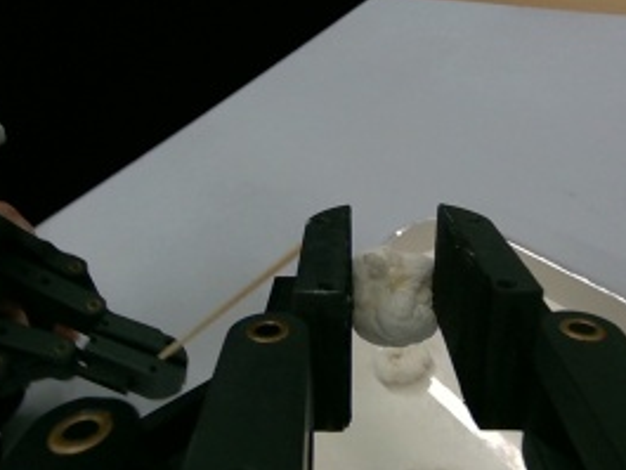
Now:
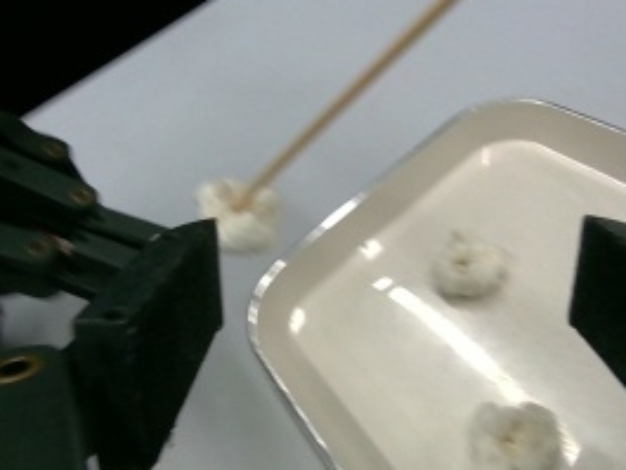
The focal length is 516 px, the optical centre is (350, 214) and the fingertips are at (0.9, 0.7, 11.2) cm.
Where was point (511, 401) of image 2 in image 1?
[426, 468]
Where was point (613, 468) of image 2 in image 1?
out of view
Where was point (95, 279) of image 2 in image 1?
[101, 368]
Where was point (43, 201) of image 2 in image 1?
[66, 308]
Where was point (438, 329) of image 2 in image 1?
[378, 411]
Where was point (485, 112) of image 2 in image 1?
[409, 231]
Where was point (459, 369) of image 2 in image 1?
[392, 443]
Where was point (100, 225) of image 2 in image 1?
[106, 328]
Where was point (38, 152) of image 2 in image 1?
[64, 269]
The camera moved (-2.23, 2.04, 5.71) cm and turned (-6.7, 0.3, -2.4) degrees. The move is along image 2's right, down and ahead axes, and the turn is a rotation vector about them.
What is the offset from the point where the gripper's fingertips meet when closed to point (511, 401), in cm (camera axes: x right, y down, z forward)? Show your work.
Same point in image 1: (426, 468)
Lens distortion: small
With the camera's turn undone = (426, 468) rotated by (6.7, -0.3, 2.4) degrees = (411, 399)
Shift in x = 411 - 511 = -100 px
Pixels from centre = 411 - 350 = 61 px
Depth = (focal length * move right - pixels from centre * move ahead) / shift = (516 * (-2.23) - 61 * 5.71) / (-100) = (-1150.68 - 348.31) / (-100) = -1498.99 / (-100) = 15.0 cm
Right of the camera = (x - centre x) * depth / focal length = (511 - 350) * 15.0 / 516 = 4.7 cm
Down from the camera = (y - centre y) * depth / focal length = (401 - 214) * 15.0 / 516 = 5.4 cm
From the fingertips = (right, down, depth) - fingertips = (4.7, 5.4, 15.0) - (0.9, 0.7, 11.2) = (3.8, 4.7, 3.8) cm
Between the fingers? no
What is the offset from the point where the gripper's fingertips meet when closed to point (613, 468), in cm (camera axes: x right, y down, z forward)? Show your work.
Same point in image 1: out of view, so can't triangulate
Estimated depth ≈ 13.5 cm
Right of the camera ≈ 6.9 cm
Down from the camera ≈ 6.8 cm
From the fingertips = (right, down, depth) - fingertips = (6.9, 6.8, 13.5) - (0.9, 0.7, 11.2) = (6.0, 6.1, 2.3) cm
Between the fingers? no
